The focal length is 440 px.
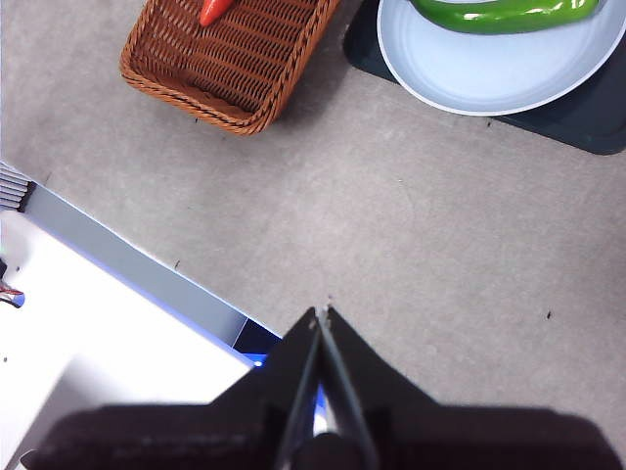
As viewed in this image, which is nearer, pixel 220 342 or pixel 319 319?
pixel 319 319

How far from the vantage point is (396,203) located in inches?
15.60

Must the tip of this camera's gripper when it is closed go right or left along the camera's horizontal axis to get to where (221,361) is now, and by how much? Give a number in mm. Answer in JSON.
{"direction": "left", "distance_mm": 96}

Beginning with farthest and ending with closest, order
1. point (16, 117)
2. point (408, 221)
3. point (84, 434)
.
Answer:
point (16, 117), point (408, 221), point (84, 434)

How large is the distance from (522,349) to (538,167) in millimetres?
147

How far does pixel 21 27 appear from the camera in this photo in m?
0.60

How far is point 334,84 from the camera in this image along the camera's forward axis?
0.44m

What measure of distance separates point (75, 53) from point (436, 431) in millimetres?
647

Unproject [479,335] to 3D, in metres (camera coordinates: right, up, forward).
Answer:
(0.128, -0.082, 0.357)

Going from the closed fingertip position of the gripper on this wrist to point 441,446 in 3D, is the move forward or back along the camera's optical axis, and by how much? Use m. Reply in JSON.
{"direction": "back", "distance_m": 0.070}

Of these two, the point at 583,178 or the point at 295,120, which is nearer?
the point at 583,178

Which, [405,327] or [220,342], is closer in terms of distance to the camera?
[405,327]

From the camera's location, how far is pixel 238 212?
0.45 meters

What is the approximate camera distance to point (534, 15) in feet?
1.16

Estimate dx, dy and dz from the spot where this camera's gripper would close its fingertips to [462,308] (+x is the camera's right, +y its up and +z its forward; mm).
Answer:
(115, -32, 241)

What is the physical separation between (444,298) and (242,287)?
0.19m

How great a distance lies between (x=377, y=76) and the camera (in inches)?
16.64

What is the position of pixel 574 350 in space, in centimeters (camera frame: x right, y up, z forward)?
(19.2, -8.8, 33.5)

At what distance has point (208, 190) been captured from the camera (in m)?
0.46

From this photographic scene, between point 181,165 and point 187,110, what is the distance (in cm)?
8.1

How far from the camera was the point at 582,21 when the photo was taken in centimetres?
36.4

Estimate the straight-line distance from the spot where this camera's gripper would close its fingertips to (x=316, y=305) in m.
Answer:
0.28

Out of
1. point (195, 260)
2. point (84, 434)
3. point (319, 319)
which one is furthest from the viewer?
point (195, 260)

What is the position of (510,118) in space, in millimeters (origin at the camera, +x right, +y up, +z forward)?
(159, 96, 371)

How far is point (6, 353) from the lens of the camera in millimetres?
507

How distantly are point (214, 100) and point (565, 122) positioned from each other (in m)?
0.32

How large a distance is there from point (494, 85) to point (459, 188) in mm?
93
